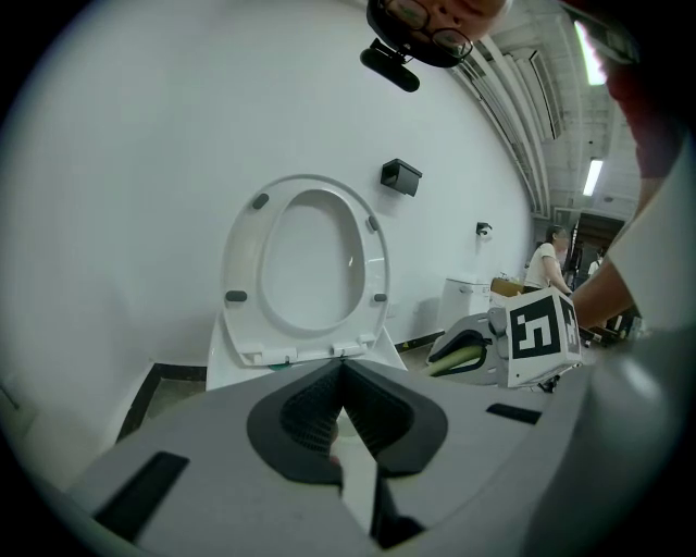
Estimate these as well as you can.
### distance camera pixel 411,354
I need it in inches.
The z-distance from the camera to pixel 411,354 is 42.8 in.

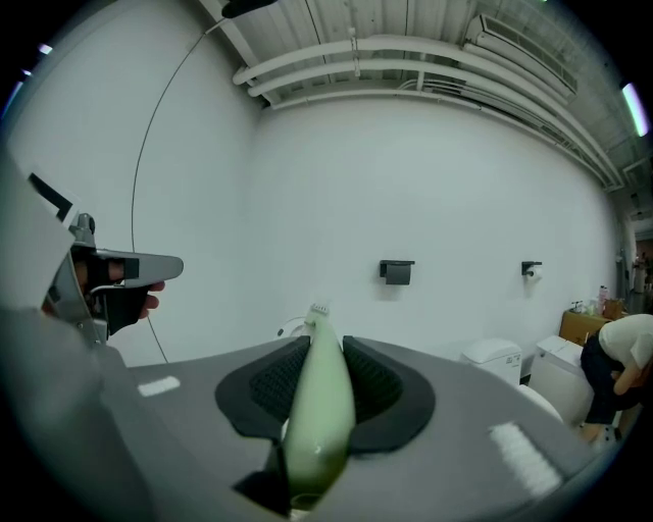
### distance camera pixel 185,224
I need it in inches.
The z-distance from the camera to pixel 185,224 is 26.1 in.

